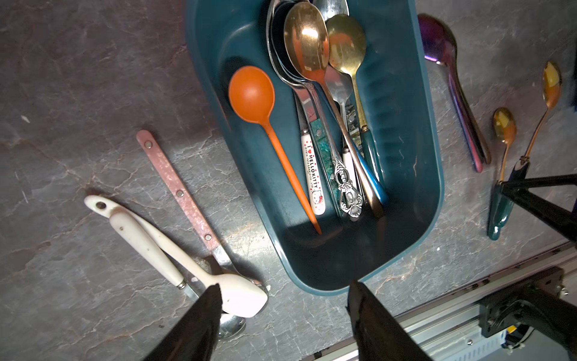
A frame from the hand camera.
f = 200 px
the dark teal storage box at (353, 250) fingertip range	135 mm.
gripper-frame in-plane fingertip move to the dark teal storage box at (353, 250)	Right 70 mm, down 68 mm.
